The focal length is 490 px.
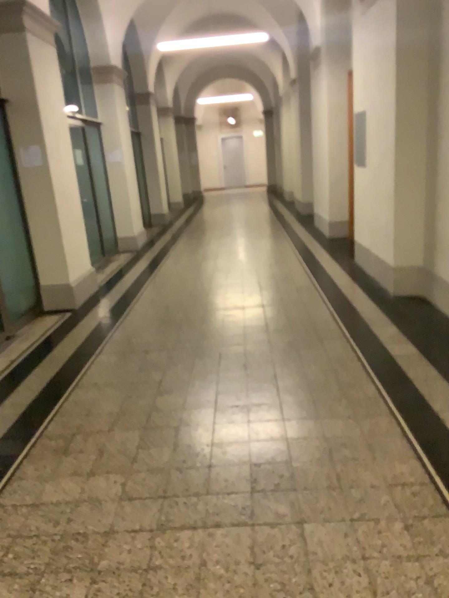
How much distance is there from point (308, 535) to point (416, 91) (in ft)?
12.8

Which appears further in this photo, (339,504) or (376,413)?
(376,413)

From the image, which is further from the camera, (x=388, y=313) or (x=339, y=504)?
(x=388, y=313)

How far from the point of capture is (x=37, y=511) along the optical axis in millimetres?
2189

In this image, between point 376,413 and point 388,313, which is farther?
point 388,313

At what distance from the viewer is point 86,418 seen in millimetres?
2982

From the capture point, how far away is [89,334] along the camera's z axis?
14.6 ft

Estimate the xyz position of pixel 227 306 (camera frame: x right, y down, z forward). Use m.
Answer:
(0.03, 0.14, 4.89)

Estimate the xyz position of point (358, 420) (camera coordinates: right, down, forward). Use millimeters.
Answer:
(742, 708, 2699)

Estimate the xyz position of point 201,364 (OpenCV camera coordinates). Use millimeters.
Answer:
(-165, 534, 3619)

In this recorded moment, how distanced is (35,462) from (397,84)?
415cm

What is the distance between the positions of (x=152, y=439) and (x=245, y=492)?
71 centimetres

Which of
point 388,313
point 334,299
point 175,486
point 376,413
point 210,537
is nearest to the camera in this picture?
point 210,537

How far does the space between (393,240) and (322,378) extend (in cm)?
211

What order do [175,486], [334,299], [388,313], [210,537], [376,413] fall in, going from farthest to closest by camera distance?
[334,299] > [388,313] > [376,413] > [175,486] > [210,537]

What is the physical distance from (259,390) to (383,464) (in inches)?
39.9

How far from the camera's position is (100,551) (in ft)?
6.37

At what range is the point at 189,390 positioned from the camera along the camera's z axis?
127 inches

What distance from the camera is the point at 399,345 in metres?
3.60

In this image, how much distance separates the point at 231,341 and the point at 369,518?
7.08 feet

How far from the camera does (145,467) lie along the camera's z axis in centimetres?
245

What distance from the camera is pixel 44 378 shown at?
3.61m

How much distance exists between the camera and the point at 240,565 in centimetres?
182
